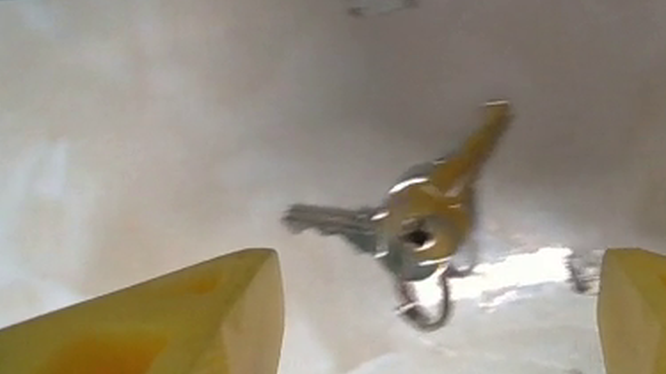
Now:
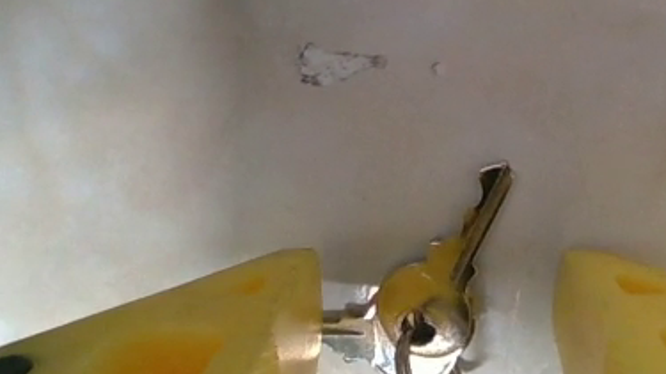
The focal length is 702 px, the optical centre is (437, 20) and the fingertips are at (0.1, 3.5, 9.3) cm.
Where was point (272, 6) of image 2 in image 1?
out of view
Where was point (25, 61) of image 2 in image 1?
out of view
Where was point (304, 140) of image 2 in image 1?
[346, 61]
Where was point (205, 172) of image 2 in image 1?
[266, 77]
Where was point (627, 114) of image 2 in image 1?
[613, 70]
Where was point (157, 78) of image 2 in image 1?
out of view
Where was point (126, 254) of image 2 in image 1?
[199, 138]
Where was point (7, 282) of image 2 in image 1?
[104, 150]
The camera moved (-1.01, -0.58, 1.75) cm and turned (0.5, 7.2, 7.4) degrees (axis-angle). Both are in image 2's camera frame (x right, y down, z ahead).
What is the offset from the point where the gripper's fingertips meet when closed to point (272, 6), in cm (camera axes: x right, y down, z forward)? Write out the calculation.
Match in image 1: out of view, so can't triangulate
Depth by eye ≈ 9.1 cm
Right of the camera = (x − centre x) × depth / focal length = (272 − 437) × 9.1 / 702 = -2.1 cm
Down from the camera = (y − centre y) × depth / focal length = (6 − 20) × 9.1 / 702 = -0.2 cm
Offset = (right, down, depth) − fingertips = (-2.1, -0.2, 9.1) − (0.1, 3.5, 9.3) = (-2.2, -3.7, -0.2) cm
Would closing now pinch that exact spot? no
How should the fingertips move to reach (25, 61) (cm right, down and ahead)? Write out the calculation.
Match in image 1: out of view, so can't triangulate
Depth by eye ≈ 10.0 cm
Right of the camera = (x − centre x) × depth / focal length = (25 − 437) × 10.0 / 702 = -5.9 cm
Down from the camera = (y − centre y) × depth / focal length = (61 − 20) × 10.0 / 702 = 0.6 cm
Offset = (right, down, depth) − fingertips = (-5.9, 0.6, 10.0) − (0.1, 3.5, 9.3) = (-6.0, -2.9, 0.7) cm
Would closing now pinch that exact spot? no
